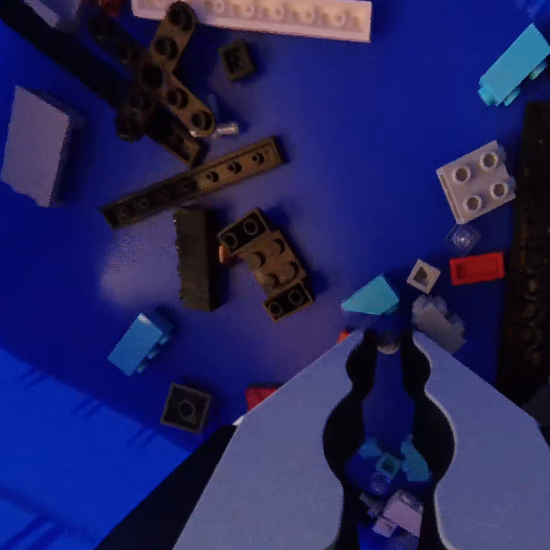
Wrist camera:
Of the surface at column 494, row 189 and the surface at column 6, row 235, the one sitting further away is the surface at column 6, row 235.
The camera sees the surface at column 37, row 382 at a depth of 20cm.
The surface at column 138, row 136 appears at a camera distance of 16cm.
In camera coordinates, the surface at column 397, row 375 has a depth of 16cm.
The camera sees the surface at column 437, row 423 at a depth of 9cm.
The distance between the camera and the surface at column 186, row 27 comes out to 15cm.
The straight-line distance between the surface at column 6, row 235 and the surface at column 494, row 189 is 17cm.
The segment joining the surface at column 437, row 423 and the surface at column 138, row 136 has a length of 12cm.
